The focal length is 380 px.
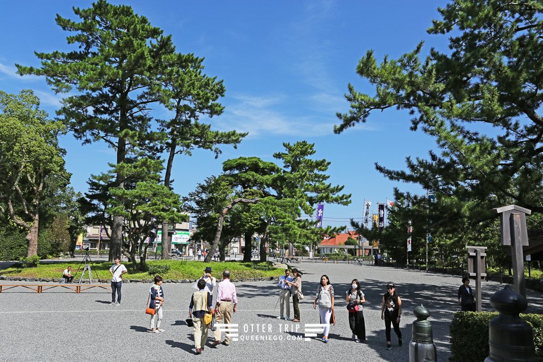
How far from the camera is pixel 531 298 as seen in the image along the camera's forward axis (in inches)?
646

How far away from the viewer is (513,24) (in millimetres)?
11367

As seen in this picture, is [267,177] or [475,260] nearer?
[475,260]

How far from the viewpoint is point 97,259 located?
4269 cm

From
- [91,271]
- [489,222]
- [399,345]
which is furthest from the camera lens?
[91,271]

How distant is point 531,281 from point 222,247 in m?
23.4

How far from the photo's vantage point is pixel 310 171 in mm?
31234

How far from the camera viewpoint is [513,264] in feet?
20.3

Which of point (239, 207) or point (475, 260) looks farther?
point (239, 207)

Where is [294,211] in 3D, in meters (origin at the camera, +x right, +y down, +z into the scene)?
(1.70, 2.29, 28.03)

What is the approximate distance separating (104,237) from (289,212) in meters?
63.3

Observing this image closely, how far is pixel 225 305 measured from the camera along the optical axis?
8164 millimetres

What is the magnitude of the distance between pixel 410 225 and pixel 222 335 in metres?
8.38

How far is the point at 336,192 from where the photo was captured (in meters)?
30.7

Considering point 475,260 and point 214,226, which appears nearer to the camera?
point 475,260

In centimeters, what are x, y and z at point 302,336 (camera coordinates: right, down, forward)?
(71, 355, 860)

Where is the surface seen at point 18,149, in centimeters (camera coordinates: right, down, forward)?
(-1537, -194, 2295)

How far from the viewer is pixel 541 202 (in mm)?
12641

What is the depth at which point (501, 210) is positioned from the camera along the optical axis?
659 centimetres

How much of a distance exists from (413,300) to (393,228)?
10.9ft

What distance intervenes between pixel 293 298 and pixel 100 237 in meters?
59.4

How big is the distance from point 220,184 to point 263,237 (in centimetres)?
550

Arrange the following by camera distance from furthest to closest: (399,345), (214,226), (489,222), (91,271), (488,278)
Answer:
(214,226), (488,278), (91,271), (489,222), (399,345)
